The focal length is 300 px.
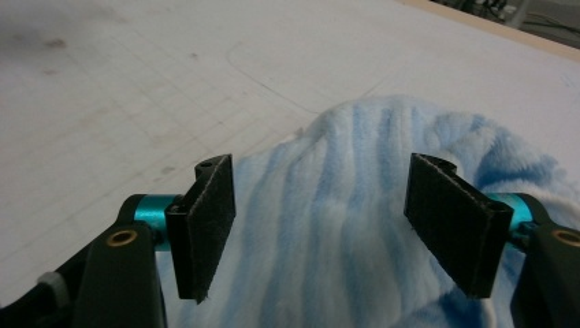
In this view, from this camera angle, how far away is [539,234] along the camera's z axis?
62mm

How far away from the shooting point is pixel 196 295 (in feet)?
0.233

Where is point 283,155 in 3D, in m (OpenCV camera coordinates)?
(-0.004, -0.006, 0.208)

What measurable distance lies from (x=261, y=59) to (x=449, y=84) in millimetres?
178

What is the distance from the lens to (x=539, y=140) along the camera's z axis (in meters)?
0.224

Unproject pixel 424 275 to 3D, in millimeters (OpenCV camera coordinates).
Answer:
(63, 52, 137)

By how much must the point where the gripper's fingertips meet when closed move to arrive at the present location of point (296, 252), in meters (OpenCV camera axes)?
(-0.005, 0.042, 0.050)

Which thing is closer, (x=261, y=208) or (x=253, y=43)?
(x=261, y=208)

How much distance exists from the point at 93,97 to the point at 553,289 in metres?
0.318

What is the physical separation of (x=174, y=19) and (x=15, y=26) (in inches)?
7.37

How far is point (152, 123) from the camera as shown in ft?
0.793

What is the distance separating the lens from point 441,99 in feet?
0.839

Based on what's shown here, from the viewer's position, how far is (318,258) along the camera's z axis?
159 millimetres

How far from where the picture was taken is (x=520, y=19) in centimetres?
148.5

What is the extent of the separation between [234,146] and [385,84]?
0.488 feet

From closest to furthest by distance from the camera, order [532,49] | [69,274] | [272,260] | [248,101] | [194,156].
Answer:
1. [69,274]
2. [272,260]
3. [194,156]
4. [248,101]
5. [532,49]

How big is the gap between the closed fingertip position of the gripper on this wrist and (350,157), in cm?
8.9

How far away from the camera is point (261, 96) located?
26.1 centimetres

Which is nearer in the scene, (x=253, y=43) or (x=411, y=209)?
(x=411, y=209)

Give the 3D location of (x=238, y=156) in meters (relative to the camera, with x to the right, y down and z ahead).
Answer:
(-0.037, -0.005, 0.215)

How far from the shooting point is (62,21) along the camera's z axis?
36.0 cm

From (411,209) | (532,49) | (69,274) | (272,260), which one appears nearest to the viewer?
(69,274)

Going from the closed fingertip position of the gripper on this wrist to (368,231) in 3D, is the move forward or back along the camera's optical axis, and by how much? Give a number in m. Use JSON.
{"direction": "forward", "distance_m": 0.050}

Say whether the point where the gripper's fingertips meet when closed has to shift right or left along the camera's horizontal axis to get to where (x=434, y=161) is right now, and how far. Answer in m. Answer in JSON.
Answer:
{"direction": "right", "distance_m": 0.036}

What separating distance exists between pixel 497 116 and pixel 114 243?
0.279m

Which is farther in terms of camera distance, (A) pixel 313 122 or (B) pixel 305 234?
(A) pixel 313 122

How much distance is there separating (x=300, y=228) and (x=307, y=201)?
17mm
